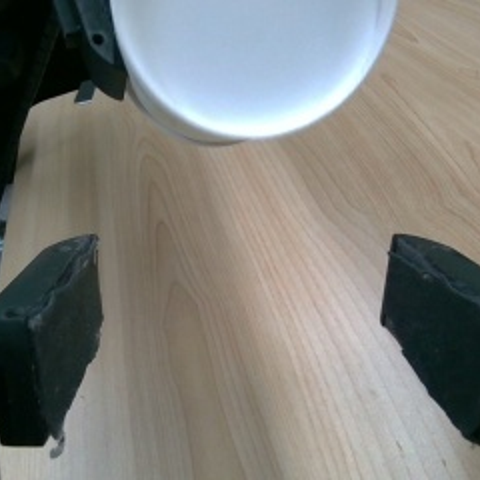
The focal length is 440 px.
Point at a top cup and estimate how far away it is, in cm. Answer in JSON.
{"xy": [245, 67], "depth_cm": 8.8}
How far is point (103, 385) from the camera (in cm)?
24.2
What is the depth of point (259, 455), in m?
0.200
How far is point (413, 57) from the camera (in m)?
0.399
